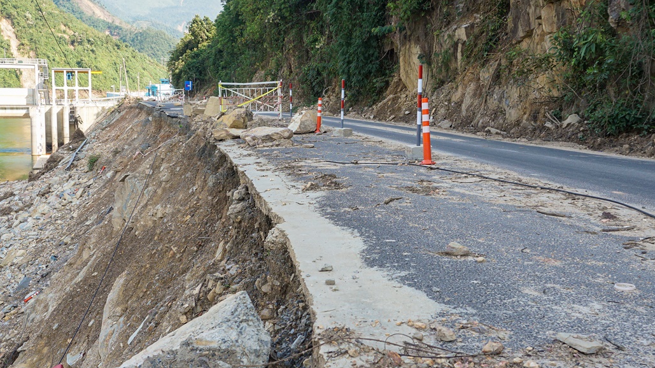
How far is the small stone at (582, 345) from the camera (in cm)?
242.0
